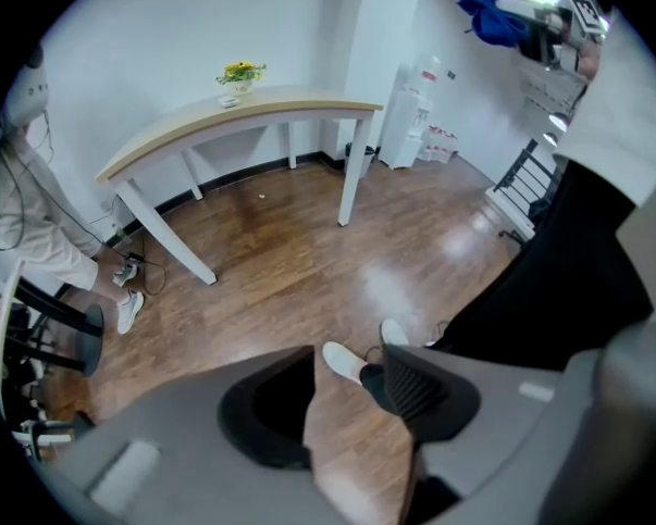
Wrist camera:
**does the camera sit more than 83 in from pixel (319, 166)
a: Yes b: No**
b

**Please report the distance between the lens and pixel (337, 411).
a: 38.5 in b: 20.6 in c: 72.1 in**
b

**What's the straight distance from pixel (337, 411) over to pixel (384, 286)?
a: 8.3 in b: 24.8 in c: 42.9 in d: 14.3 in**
b

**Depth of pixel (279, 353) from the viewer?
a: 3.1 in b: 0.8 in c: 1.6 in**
a

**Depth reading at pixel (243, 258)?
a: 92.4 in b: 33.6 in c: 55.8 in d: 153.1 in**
b

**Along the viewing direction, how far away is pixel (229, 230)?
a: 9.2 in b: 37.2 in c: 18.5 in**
b

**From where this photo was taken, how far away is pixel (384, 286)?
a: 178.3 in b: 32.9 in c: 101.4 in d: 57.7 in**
b

